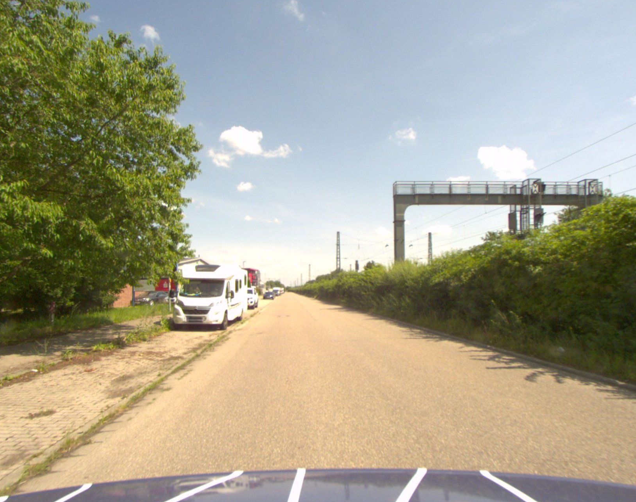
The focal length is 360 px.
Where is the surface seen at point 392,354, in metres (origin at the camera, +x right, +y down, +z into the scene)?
(1.78, 2.55, 8.54)

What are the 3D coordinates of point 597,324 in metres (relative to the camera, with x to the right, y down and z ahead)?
(5.15, 1.38, 6.73)

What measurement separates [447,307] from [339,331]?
161 inches

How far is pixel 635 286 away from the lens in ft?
20.3

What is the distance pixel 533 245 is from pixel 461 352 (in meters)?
3.26

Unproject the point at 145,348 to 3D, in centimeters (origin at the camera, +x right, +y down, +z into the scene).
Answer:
(-507, 286, 995)

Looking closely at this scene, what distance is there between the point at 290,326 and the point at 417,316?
18.0 feet

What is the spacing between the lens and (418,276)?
15453mm

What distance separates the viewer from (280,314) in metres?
24.1

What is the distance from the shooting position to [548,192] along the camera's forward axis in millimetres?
28768

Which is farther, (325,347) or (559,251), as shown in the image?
(325,347)

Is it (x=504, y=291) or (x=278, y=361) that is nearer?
(x=278, y=361)

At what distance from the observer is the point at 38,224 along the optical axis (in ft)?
21.2

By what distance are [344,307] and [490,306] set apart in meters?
20.4

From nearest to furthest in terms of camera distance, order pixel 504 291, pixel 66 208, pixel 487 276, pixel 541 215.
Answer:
pixel 66 208, pixel 504 291, pixel 487 276, pixel 541 215

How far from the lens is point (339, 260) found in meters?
59.1

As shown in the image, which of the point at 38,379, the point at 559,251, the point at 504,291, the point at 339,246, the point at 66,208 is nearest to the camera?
the point at 38,379

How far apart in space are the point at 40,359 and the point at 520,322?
37.8 feet

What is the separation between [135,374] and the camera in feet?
23.0

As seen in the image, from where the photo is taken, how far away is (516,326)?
26.7 feet

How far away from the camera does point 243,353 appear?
9.40 meters

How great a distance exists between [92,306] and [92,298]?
2.02 ft

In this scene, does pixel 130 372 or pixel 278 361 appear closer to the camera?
pixel 130 372
